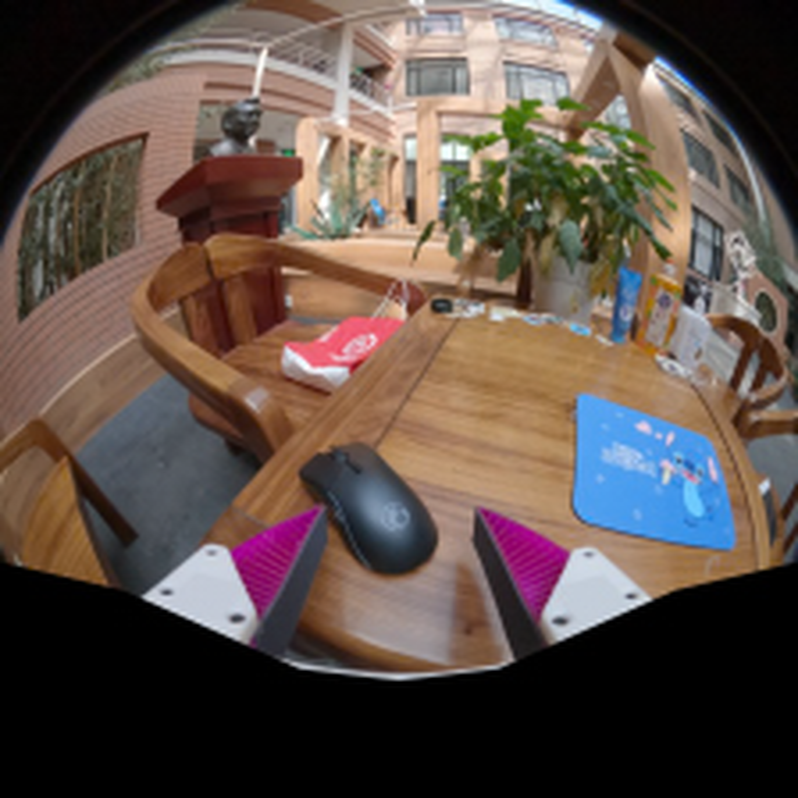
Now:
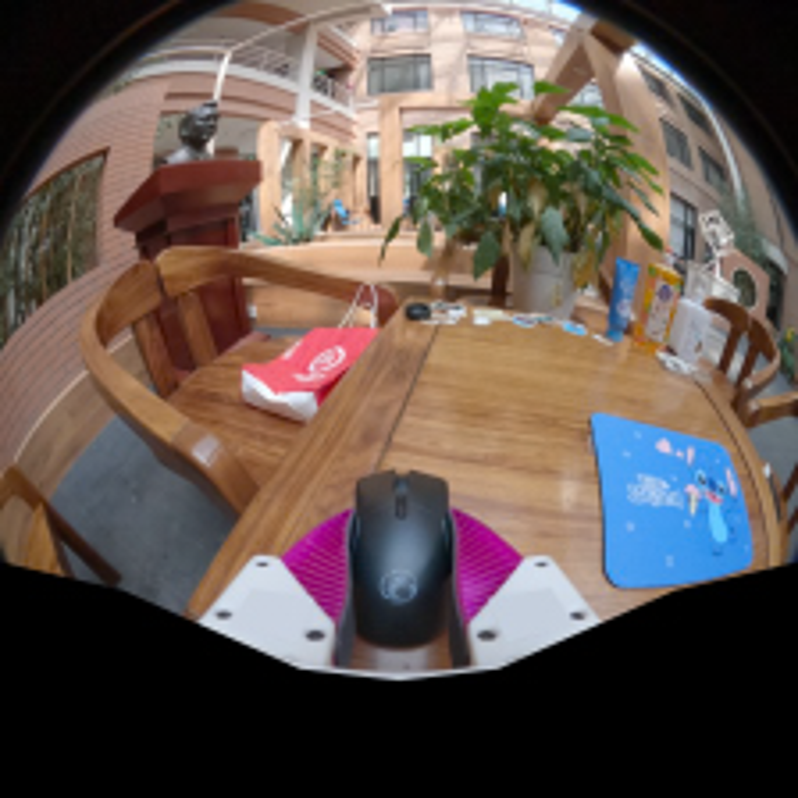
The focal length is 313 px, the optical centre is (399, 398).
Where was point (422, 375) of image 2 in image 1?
[439, 354]
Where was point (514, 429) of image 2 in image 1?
[509, 397]
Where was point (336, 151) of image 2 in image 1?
[374, 150]
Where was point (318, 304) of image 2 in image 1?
[352, 298]
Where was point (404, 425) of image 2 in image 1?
[421, 387]
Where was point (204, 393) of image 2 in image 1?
[245, 367]
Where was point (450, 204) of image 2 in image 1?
[479, 212]
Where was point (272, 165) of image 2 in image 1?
[311, 161]
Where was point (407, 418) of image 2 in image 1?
[424, 382]
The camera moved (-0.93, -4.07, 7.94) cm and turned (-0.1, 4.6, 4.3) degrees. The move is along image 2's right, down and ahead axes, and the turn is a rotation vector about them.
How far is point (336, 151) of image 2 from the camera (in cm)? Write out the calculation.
Match in image 1: (374, 150)
Lens distortion: too large to triangulate
Depth by eye ≈ 500.6 cm
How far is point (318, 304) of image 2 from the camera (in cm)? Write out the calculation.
Match in image 1: (352, 298)
Lens distortion: small
Without the rotation = (352, 298) rotated by (0.1, -4.6, -4.3) degrees = (318, 301)
Parallax in y = 301 − 304 = -3 px, too small to triangulate
Depth by eye ≈ 174.5 cm
